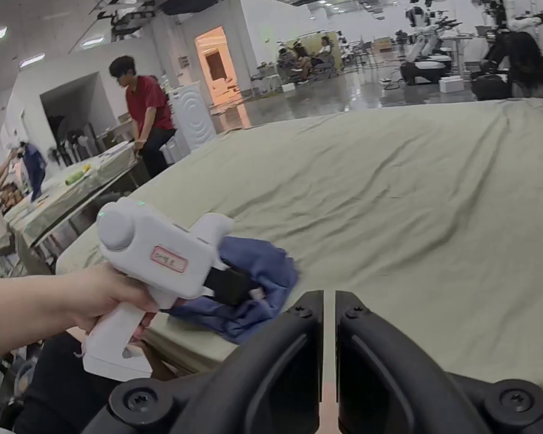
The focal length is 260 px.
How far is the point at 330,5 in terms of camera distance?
19.774ft

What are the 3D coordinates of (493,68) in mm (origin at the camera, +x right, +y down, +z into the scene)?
(2073, -1411, 1585)

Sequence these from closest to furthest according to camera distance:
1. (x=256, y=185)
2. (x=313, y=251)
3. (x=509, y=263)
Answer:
(x=509, y=263)
(x=313, y=251)
(x=256, y=185)

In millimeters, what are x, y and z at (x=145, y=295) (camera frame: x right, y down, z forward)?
(-135, 83, 255)

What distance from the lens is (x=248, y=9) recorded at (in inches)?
234.03

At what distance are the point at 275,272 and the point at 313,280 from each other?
5.8 centimetres

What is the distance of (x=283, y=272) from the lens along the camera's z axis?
1.264 ft

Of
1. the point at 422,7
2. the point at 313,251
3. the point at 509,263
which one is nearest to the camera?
the point at 509,263

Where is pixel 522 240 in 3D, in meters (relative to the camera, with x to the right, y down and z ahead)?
(0.378, 0.051, 0.273)

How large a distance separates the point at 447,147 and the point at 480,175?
0.176 m

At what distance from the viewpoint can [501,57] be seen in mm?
1467

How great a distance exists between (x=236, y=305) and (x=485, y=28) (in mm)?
4109

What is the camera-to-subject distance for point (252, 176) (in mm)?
793

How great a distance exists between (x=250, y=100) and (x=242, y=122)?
2.501 m

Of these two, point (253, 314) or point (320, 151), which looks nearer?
point (253, 314)

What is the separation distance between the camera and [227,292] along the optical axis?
0.299m

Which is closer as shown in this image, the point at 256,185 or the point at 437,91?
the point at 256,185

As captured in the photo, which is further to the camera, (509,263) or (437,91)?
(437,91)

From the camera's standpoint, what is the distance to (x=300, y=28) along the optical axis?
265.28 inches

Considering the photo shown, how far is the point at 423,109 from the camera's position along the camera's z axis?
2.958 ft

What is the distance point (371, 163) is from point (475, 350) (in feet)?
1.703

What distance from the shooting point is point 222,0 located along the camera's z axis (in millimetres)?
5818

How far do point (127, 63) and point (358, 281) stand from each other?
2.347 m
